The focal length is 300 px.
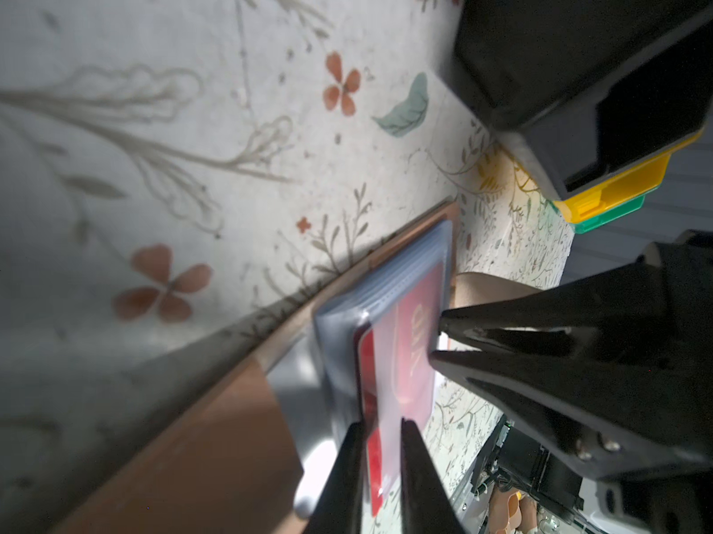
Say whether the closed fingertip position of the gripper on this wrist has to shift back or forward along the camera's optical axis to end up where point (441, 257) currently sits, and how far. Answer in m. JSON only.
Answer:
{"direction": "forward", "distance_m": 0.021}

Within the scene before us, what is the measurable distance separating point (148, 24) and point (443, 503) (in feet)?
0.308

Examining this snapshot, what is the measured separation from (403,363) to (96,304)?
3.37 inches

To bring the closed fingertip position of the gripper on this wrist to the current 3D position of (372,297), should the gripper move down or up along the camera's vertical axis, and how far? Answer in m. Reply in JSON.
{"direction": "up", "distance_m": 0.042}

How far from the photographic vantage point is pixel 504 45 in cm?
8.7

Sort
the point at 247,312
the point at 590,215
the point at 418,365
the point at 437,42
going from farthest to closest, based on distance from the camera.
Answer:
the point at 590,215, the point at 418,365, the point at 437,42, the point at 247,312

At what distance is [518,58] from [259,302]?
9.6 centimetres

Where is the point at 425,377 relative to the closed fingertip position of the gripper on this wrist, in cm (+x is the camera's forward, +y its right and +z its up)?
(3.3, 2.2, 0.5)

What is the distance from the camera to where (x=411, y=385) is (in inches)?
4.64

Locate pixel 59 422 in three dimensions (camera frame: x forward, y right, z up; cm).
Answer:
(5.0, -4.5, -2.2)

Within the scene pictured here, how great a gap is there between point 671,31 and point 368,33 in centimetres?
6.6

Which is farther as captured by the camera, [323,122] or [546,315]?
[546,315]

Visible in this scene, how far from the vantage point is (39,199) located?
42mm

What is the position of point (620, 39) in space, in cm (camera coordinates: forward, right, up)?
(6.4, 6.0, 4.9)

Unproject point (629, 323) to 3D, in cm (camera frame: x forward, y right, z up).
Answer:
(9.5, 9.3, -1.8)

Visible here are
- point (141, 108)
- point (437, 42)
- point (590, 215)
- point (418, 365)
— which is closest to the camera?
point (141, 108)

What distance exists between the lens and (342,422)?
96 millimetres

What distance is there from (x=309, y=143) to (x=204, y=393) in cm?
5.5

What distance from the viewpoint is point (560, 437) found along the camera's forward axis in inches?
4.34

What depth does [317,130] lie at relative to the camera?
69mm

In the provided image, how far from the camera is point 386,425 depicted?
106 millimetres

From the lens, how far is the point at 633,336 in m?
0.099

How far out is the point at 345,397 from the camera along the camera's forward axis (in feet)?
0.297

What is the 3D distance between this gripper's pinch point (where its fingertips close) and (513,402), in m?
0.059

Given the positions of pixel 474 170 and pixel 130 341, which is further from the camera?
pixel 474 170

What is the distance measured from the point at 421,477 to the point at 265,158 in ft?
0.247

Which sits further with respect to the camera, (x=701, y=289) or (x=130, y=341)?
(x=701, y=289)
